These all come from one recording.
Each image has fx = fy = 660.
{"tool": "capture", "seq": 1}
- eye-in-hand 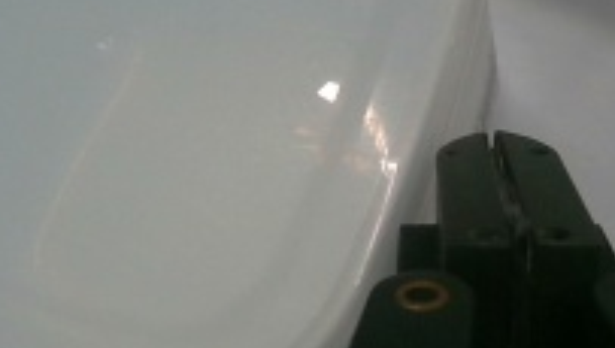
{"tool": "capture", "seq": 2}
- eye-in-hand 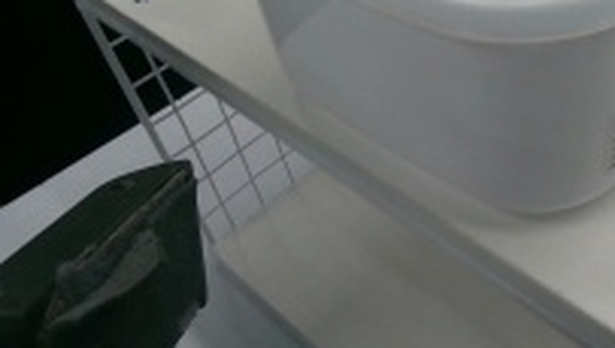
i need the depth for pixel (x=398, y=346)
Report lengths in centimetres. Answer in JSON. {"answer_cm": 34.8}
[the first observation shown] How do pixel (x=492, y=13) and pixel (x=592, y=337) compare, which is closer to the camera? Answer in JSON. {"answer": "pixel (x=592, y=337)"}
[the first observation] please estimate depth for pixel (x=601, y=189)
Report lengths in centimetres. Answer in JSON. {"answer_cm": 14.2}
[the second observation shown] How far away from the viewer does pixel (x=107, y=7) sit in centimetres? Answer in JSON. {"answer_cm": 29.3}
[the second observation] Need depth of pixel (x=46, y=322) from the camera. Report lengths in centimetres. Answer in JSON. {"answer_cm": 6.5}
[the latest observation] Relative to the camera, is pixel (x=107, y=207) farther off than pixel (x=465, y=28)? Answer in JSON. {"answer": false}
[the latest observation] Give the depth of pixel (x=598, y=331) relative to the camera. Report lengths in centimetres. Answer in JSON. {"answer_cm": 13.1}
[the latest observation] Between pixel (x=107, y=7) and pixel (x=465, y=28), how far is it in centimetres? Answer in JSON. {"answer_cm": 21.1}
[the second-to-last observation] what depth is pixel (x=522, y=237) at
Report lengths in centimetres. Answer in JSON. {"answer_cm": 7.8}
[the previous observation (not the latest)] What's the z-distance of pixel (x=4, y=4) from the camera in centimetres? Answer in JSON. {"answer_cm": 18.9}
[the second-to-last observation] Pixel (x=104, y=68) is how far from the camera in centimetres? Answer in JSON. {"answer_cm": 17.9}
